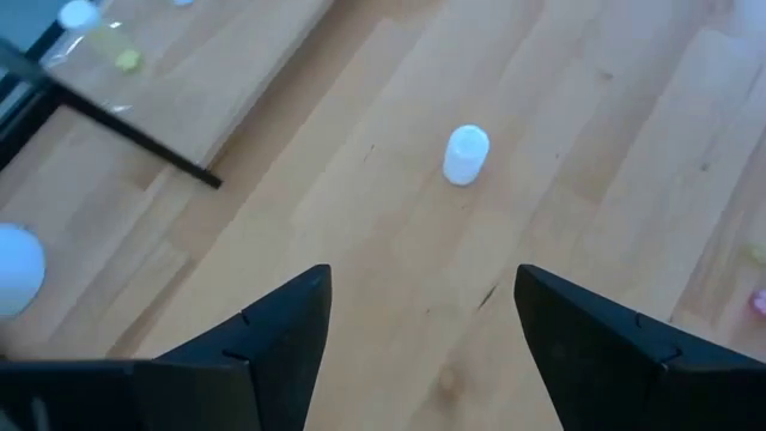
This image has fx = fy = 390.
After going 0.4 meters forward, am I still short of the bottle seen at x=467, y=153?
nope
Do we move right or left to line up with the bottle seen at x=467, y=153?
right
